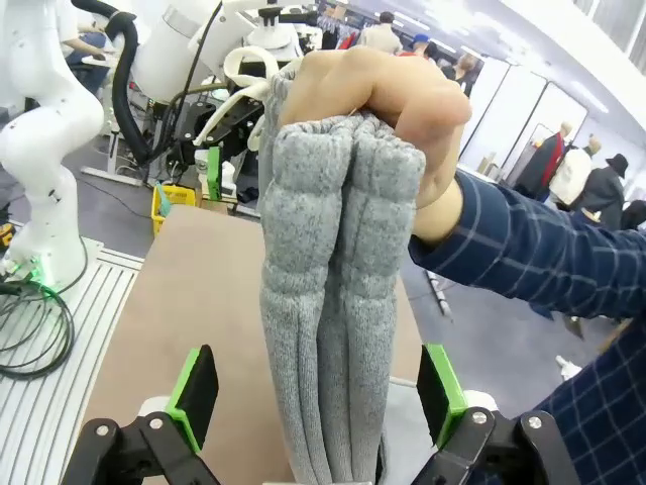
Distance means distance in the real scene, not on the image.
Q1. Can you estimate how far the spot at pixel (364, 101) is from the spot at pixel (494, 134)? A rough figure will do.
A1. ~560 cm

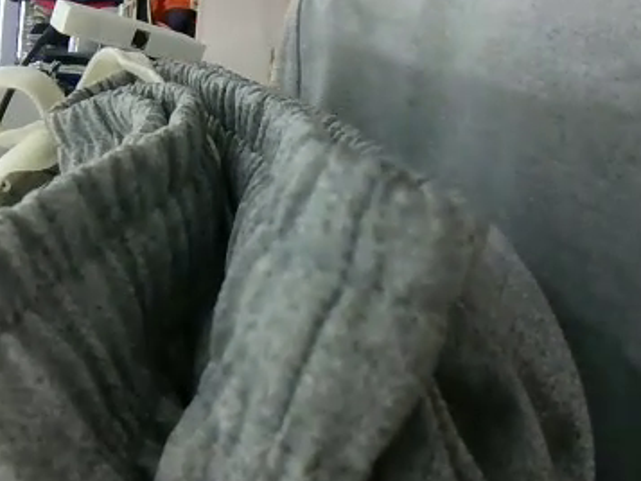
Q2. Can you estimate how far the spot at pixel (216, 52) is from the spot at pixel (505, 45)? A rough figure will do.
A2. ~42 cm

